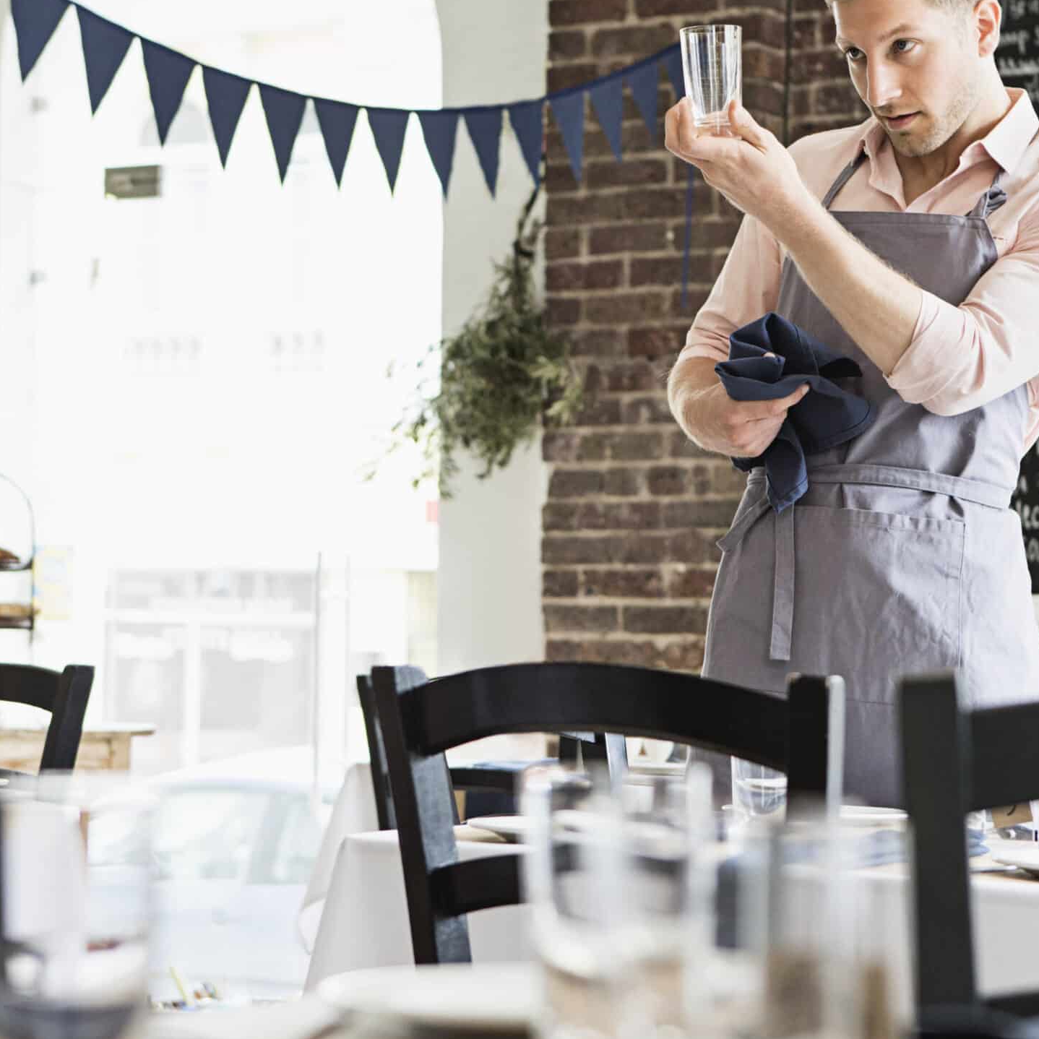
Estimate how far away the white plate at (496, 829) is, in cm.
190.0
